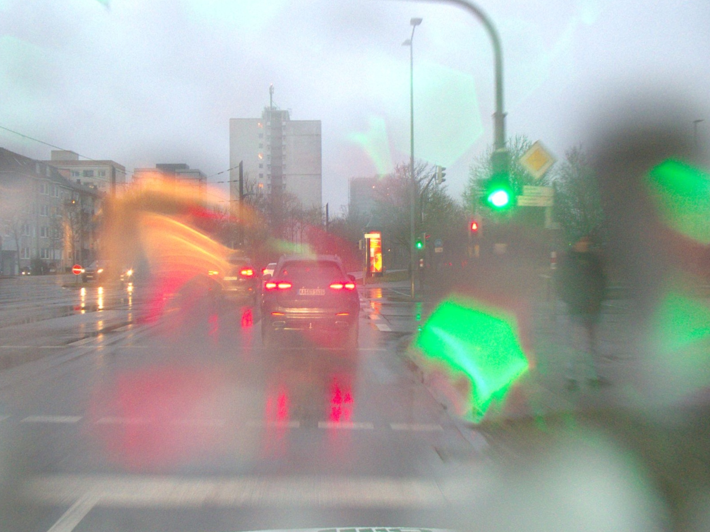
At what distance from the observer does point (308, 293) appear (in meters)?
12.7

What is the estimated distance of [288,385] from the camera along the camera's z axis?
41.0 ft

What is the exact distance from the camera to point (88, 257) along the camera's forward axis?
4498cm

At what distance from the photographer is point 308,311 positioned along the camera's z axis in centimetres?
1264

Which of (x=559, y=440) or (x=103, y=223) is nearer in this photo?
(x=559, y=440)

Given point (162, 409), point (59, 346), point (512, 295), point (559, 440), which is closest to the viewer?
point (559, 440)

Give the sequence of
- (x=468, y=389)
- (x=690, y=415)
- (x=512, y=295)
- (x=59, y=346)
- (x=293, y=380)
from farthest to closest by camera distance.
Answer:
(x=59, y=346)
(x=293, y=380)
(x=512, y=295)
(x=468, y=389)
(x=690, y=415)

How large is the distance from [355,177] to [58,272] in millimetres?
19857

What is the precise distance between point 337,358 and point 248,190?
1823 inches

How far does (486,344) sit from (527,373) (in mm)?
724

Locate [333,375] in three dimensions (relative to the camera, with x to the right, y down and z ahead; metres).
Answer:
(-0.38, 1.82, 12.59)

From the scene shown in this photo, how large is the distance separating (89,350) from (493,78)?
39695 millimetres

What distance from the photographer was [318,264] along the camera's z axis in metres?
12.7

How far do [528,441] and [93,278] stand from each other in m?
43.0

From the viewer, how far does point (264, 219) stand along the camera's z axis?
1261 centimetres

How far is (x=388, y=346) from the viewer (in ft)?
41.6

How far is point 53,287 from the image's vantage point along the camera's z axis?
1744 inches

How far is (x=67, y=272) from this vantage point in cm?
4452

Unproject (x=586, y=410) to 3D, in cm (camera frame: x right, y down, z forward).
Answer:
(220, 131, 689)

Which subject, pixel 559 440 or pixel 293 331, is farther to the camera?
pixel 293 331

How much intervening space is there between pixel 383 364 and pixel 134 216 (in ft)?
165

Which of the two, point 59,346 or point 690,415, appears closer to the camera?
point 690,415

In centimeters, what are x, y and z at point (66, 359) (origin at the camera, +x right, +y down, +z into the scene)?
(-1794, 553, 4433)
